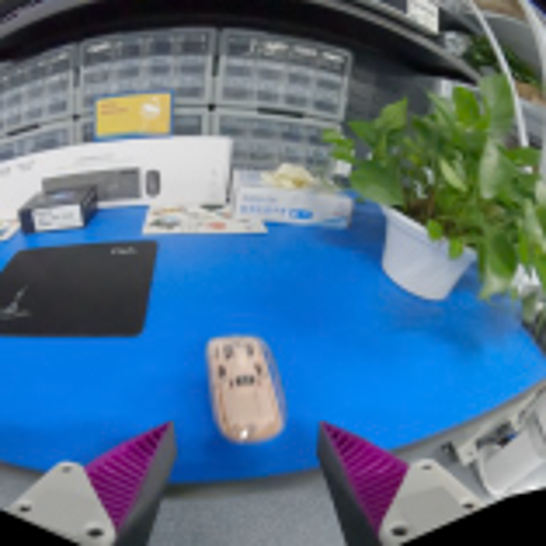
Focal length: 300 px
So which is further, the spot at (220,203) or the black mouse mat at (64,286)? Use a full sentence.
Looking at the spot at (220,203) and the black mouse mat at (64,286), the one further back is the spot at (220,203).

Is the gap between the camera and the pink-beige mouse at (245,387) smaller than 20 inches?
Yes.

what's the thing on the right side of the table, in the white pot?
It's a leafy green plant.

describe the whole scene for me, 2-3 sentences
A blue work surface has a pinkish-beige mouse near the front, a black mat on the left and a leafy plant in a white pot on the right. Boxes and printed papers sit along the back, in front of stacked clear-fronted drawers. Two gripper fingers with purple ridged pads reach in from the bottom.

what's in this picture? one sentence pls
A gripper with two purple-ridged fingers faces a blue tabletop holding a pinkish-beige computer mouse, a black mat, some boxes and a potted plant.

